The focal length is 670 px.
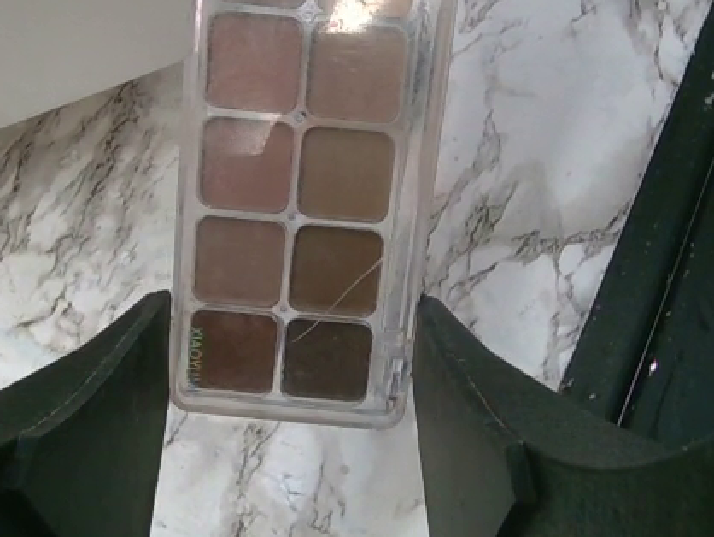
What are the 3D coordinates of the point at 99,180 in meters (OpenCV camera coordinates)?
(-0.138, -0.047, 0.350)

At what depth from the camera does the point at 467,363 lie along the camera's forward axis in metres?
0.105

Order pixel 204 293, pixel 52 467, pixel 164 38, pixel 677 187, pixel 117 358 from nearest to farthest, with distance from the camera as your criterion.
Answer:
1. pixel 52 467
2. pixel 117 358
3. pixel 204 293
4. pixel 164 38
5. pixel 677 187

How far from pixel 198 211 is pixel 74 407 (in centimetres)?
6.1

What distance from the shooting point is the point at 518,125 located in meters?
0.348

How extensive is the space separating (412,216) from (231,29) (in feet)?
0.175

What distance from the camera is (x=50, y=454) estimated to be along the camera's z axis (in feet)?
0.254

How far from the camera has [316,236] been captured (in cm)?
14.0

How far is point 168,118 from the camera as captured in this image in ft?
1.176

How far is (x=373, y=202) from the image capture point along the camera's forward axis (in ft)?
0.457

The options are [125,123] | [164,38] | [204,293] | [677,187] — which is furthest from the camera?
[125,123]

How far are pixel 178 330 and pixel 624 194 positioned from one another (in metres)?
0.262

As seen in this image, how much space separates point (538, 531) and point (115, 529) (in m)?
0.067

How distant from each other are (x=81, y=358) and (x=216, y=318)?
0.131 feet

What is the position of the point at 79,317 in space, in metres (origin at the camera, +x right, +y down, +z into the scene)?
(-0.139, 0.024, 0.329)

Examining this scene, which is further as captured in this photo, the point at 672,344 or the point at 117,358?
the point at 672,344

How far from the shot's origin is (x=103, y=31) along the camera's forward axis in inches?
9.74

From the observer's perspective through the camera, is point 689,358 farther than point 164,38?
Yes

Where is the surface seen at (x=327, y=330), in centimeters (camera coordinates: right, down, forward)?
(-0.7, 1.3, 14.3)

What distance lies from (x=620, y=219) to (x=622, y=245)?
0.013 m

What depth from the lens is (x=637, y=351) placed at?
31.5cm

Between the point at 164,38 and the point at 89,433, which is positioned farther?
the point at 164,38

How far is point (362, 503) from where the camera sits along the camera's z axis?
0.300 meters
